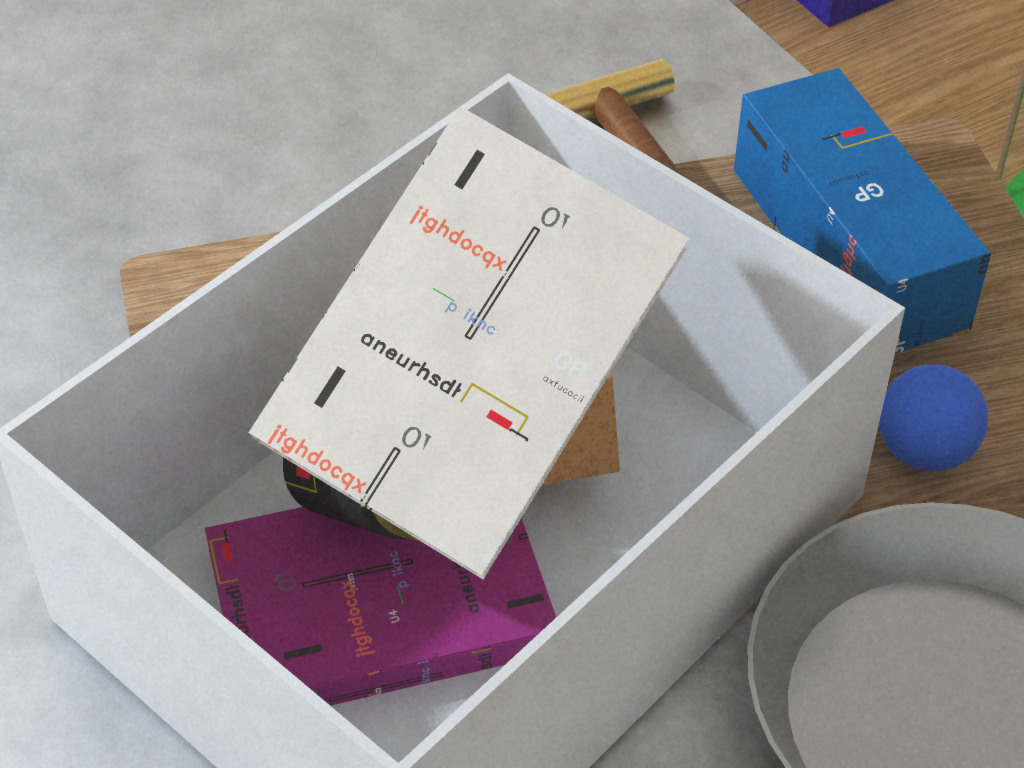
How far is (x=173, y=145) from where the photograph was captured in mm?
1402

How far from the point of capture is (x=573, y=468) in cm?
113.5

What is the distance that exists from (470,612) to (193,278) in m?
0.355

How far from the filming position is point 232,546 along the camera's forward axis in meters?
1.125

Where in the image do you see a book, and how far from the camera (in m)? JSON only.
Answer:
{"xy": [372, 603], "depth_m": 1.098}

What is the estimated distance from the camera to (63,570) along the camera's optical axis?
104.6 centimetres

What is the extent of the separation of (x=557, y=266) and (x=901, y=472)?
0.985 feet

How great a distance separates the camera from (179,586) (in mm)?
930

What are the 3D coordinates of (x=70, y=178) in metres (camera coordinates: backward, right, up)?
(-1.379, -0.321, 0.149)

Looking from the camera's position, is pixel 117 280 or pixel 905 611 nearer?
pixel 905 611

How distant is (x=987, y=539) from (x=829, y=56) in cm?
189.1

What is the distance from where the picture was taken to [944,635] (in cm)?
111.3

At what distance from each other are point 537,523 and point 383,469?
0.589 feet

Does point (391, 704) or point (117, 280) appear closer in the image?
point (391, 704)

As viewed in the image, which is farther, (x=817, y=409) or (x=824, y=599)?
(x=824, y=599)

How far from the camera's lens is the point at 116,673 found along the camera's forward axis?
1.090 meters

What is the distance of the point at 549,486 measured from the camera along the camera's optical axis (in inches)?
46.62

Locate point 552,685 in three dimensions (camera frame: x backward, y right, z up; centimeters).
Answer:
(-94.7, 2.0, -15.0)
